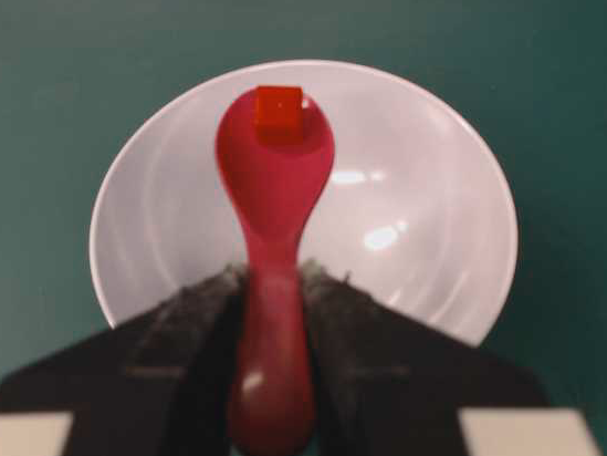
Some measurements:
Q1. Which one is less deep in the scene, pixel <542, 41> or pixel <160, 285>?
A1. Should be pixel <160, 285>.

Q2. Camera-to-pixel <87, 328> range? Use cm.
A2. Estimated at 31.7cm.

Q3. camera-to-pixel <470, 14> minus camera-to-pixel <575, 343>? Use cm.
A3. It's 11.5cm farther away.

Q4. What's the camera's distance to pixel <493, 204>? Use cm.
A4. Approximately 27.4cm.

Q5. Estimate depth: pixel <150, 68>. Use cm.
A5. The camera is 40.8cm from pixel <150, 68>.

